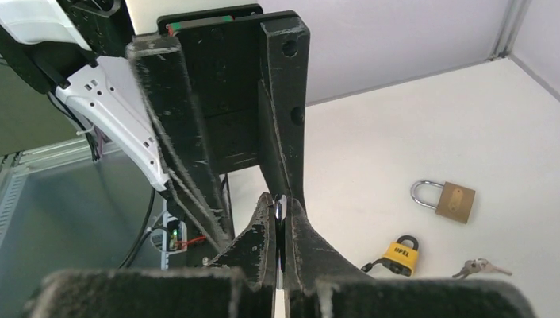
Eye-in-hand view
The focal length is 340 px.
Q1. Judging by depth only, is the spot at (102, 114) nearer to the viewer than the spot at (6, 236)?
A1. Yes.

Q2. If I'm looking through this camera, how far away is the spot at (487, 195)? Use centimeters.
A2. 58.1

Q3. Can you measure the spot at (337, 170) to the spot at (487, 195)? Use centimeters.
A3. 26.4

